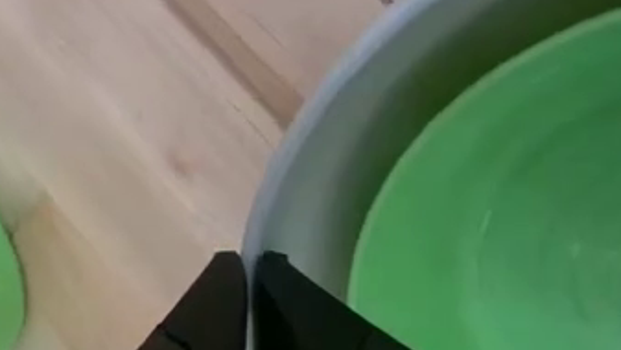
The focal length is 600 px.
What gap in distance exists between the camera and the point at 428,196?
0.506 feet

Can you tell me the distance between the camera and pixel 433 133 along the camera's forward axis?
0.485ft

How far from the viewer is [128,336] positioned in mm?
218

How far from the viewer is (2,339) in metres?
0.22

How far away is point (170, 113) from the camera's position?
18.6 cm

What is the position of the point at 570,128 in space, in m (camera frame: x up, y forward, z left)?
(0.011, 0.151, -0.058)

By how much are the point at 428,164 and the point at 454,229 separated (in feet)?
0.06

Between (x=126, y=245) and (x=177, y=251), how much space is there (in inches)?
0.85

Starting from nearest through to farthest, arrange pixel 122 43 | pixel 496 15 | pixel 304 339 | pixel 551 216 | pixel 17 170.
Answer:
1. pixel 304 339
2. pixel 496 15
3. pixel 551 216
4. pixel 122 43
5. pixel 17 170

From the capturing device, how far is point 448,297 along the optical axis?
0.16m

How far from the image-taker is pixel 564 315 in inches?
6.39

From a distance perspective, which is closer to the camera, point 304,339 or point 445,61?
point 304,339

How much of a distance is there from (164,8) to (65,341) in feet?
0.46

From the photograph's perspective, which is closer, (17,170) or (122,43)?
(122,43)

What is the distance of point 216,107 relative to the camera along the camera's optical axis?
0.591 ft

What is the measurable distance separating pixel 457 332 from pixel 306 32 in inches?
3.45

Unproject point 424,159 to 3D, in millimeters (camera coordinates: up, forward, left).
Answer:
(4, 150, -26)
